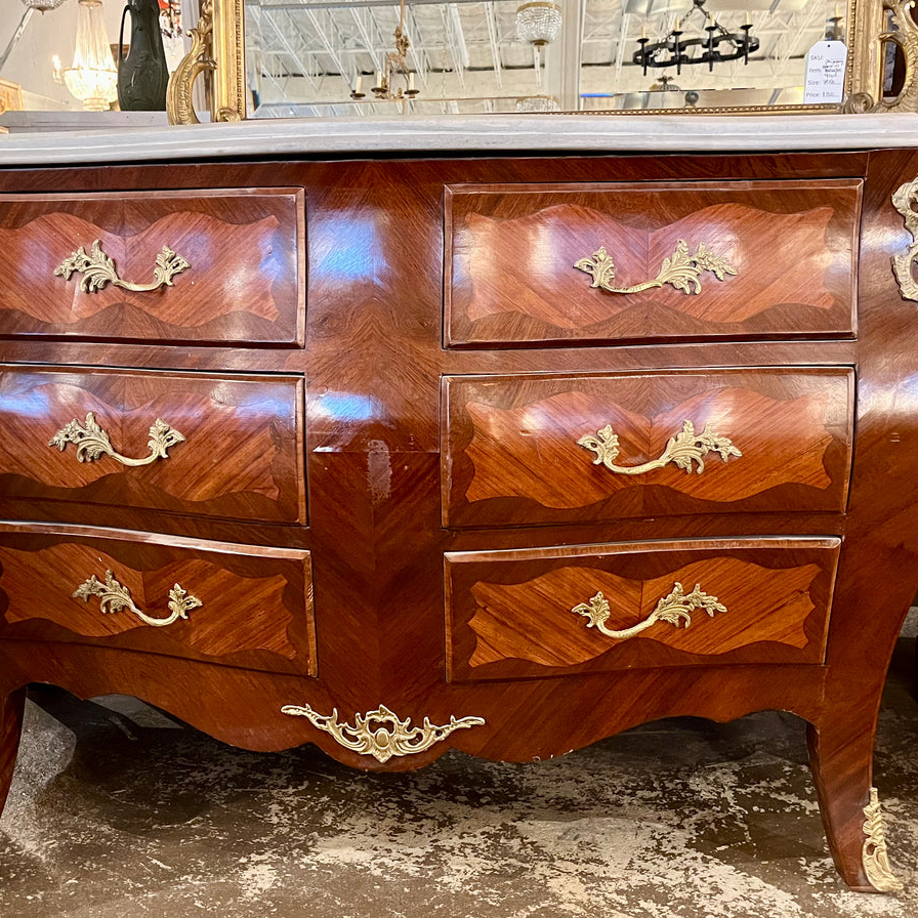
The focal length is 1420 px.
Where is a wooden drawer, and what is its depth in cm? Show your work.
Location: (660, 249)
Edge pixels: (448, 266), (854, 257)
Apparent span = sqrt((854 - 448)^2 + (266 - 257)^2) = 406 px
Real span ≈ 45.3 cm
Distance = focal length * real span / apparent span = 1420 * 45.3 / 406 = 158.4 cm
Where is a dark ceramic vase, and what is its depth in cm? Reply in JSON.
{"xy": [143, 52], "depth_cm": 230.8}
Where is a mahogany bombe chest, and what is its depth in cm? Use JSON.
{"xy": [427, 434], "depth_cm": 156.7}
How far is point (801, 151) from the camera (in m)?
1.565
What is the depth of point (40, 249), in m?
1.654
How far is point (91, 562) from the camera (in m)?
1.714
